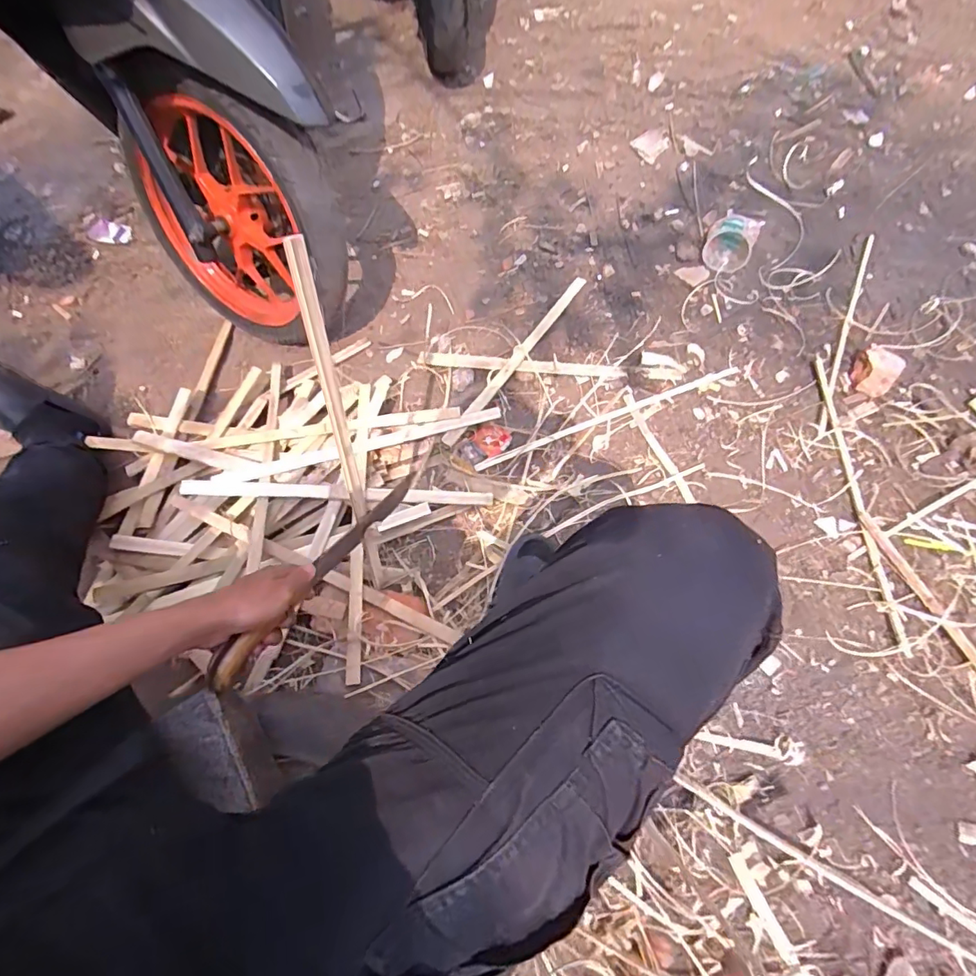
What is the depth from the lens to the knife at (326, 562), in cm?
65.5
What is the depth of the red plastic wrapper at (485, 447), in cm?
94.6
